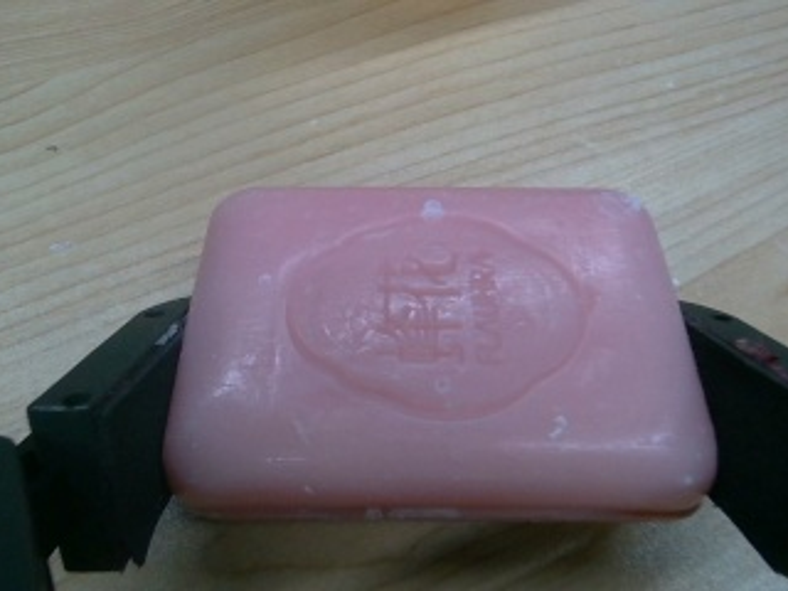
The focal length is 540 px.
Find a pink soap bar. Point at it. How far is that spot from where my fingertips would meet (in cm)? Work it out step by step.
Where the fingertips would meet: pixel (420, 331), depth ≈ 11.4 cm
Pink soap bar: pixel (437, 373), depth ≈ 7.2 cm
Ahead = object depth − fingertip depth = 7.2 − 11.4 = -4.2 cm
Right of the fingertips ≈ -0.1 cm
Down from the fingertips ≈ 0.3 cm
Total distance = √(ahead² + right² + down²) = √((-4.2)² + (-0.1)² + 0.3²) = 4.2 cm
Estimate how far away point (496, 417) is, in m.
0.070
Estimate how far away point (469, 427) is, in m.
0.069
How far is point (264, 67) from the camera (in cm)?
14.4
